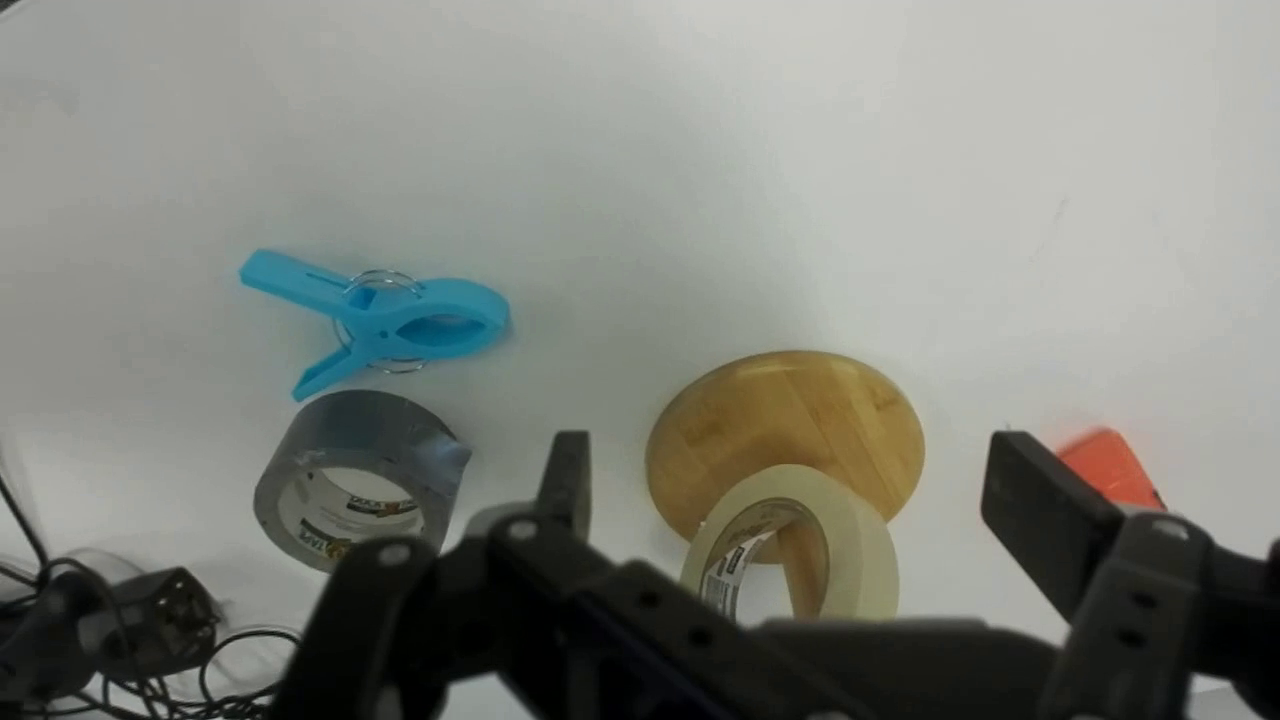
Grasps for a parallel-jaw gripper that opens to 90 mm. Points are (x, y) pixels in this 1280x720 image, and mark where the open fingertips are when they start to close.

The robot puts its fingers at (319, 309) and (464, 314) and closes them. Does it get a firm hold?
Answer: No

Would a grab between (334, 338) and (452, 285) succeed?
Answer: No

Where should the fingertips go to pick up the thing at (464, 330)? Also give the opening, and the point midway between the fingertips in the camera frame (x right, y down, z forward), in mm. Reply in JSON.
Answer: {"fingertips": [[382, 248], [401, 368]], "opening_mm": 73, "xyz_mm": [-129, -25, 378]}

